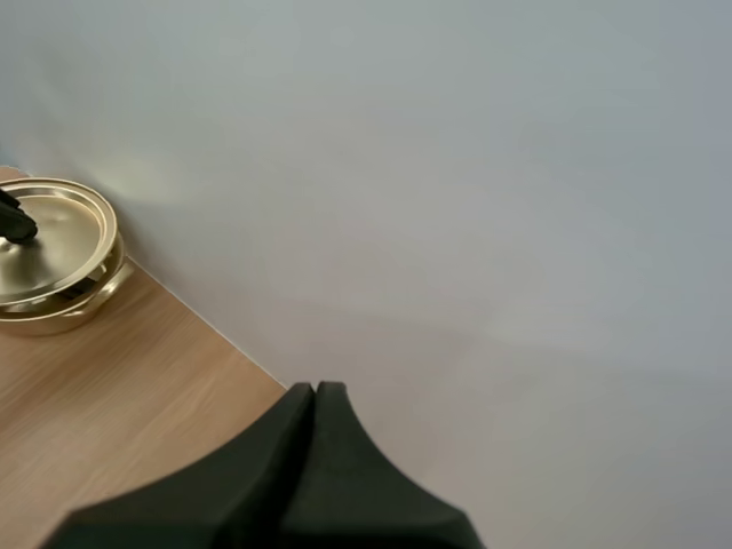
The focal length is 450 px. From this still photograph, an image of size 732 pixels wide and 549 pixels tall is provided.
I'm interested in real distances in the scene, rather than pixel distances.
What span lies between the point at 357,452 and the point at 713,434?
24.4 cm

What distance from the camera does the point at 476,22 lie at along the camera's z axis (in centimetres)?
18.0

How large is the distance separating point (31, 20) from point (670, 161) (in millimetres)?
472

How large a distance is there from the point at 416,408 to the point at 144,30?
1.145 feet

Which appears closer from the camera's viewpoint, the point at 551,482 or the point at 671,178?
the point at 671,178

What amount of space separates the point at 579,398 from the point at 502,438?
8.7 cm

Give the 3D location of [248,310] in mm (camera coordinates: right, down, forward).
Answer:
(-124, 32, 457)

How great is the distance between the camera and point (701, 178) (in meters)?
0.17

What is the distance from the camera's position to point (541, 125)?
0.19 m

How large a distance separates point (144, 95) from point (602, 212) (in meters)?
0.33

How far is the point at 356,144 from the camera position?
25.1 centimetres

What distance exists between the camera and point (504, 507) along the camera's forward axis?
0.40 m

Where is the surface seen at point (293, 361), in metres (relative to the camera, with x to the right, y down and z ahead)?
(-0.079, 0.087, 0.468)

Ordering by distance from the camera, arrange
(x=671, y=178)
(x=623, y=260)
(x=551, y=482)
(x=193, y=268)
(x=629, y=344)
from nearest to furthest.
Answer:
(x=671, y=178), (x=623, y=260), (x=629, y=344), (x=551, y=482), (x=193, y=268)

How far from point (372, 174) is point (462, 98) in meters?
0.07

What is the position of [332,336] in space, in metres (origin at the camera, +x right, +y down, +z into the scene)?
(-0.032, 0.051, 0.392)

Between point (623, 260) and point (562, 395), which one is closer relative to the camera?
point (623, 260)

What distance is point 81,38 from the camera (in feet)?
1.11

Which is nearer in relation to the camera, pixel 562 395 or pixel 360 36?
pixel 360 36

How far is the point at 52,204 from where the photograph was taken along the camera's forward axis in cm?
49.3

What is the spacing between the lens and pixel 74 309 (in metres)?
0.44

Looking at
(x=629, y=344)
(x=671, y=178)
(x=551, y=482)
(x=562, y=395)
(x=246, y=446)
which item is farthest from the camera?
(x=551, y=482)

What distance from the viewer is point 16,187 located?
1.595 ft
